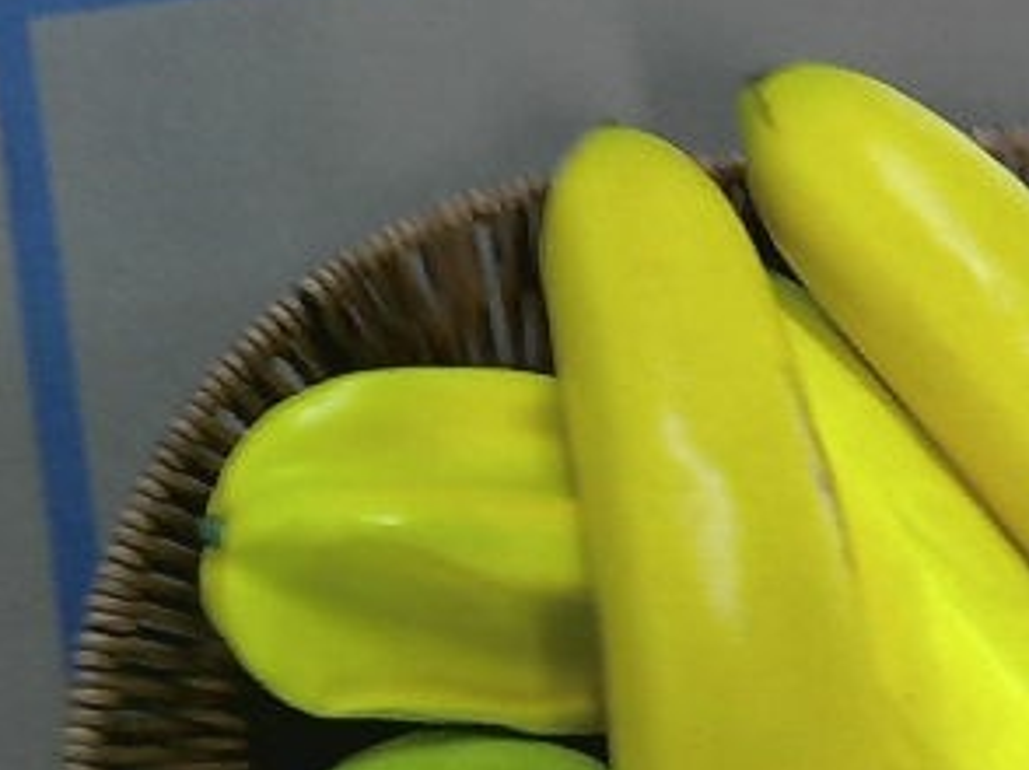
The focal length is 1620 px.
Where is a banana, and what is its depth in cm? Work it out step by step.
Pixel: (740, 677)
Edge pixels: (604, 643), (862, 619)
Span in pixels = √((862 − 604)² + (643 − 619)²) = 259 px
Actual span ≈ 3.9 cm
Distance from the camera = focal length × actual span / span in pixels = 1620 × 3.9 / 259 = 24.4 cm
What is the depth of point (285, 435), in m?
0.288
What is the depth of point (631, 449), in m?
0.254
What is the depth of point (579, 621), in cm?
27.8
